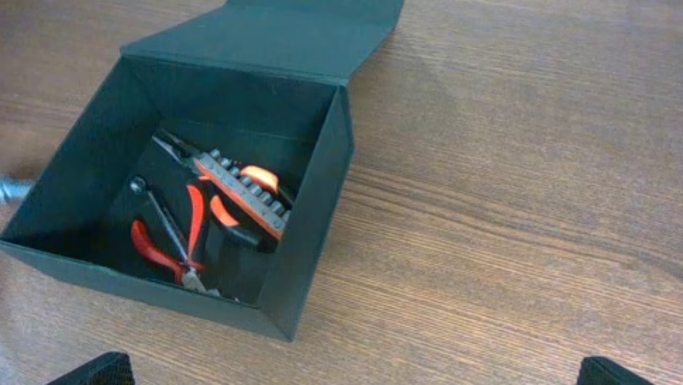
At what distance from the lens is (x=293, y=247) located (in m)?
0.306

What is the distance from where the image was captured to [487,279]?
13.53 inches

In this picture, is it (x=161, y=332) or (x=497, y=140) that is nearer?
(x=161, y=332)

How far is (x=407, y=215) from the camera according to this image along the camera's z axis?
37.9 centimetres

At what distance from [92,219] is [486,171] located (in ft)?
1.117

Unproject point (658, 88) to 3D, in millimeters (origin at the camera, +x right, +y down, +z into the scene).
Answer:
(297, -97, 420)

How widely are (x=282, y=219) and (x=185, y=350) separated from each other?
122 millimetres

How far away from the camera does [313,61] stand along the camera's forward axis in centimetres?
38.3

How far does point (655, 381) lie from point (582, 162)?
17.9 centimetres

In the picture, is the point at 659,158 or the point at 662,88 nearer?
the point at 659,158

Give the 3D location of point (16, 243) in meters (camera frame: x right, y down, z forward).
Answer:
(-0.229, 0.036, 0.324)

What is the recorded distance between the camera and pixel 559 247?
35.0cm

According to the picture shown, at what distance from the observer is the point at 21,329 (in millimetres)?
364

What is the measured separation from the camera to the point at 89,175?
0.381 m

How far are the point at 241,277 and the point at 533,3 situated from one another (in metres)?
0.418

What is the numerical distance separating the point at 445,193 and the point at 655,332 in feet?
0.596

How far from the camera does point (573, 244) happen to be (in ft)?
1.150

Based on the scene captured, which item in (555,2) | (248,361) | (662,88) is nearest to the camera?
(248,361)

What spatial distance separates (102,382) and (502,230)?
0.330m

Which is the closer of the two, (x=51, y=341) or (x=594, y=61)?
(x=51, y=341)

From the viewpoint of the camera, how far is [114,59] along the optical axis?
51.7 centimetres

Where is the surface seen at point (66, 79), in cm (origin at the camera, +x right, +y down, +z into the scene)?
(-29.9, -12.2, 50.8)

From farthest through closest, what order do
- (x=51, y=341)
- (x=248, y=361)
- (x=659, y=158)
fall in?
(x=659, y=158) → (x=51, y=341) → (x=248, y=361)
